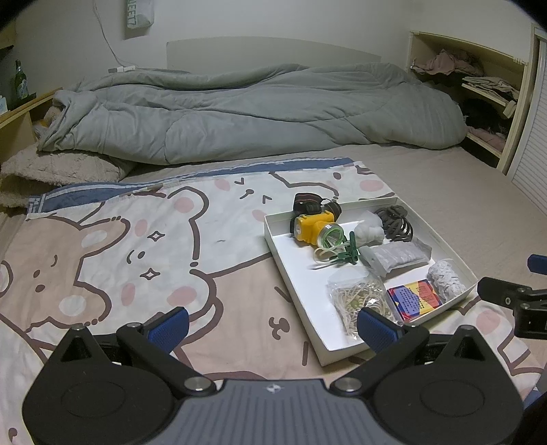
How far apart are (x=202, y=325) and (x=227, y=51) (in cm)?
119.0

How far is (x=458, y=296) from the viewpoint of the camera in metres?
0.326

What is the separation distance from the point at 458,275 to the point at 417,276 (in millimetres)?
84

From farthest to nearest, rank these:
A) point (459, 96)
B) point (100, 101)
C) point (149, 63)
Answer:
point (459, 96) → point (149, 63) → point (100, 101)

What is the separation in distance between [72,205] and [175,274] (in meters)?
0.410

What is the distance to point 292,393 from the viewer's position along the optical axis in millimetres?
57

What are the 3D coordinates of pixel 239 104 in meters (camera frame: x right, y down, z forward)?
(-0.112, -0.480, 0.742)

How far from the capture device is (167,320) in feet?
0.373

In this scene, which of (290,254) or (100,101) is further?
(100,101)

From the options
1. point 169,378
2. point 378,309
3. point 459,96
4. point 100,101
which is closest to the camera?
point 169,378

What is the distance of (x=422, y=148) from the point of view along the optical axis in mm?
939

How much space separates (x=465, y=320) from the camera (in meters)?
0.337

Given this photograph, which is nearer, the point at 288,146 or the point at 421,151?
the point at 288,146

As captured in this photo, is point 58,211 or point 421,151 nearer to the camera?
point 58,211

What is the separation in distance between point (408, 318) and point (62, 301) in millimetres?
581

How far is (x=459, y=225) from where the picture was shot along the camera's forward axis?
22.08 inches

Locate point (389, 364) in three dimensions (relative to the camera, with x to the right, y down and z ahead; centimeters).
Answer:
(3.6, 3.5, 6.8)

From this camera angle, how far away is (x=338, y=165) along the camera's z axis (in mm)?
678

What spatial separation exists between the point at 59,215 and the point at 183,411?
68.5cm

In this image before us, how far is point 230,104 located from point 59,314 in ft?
2.516

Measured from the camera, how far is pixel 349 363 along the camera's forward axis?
1.007ft

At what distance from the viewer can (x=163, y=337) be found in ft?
0.351

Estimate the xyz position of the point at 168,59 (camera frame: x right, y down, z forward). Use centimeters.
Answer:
(-49.1, -89.0, 87.1)
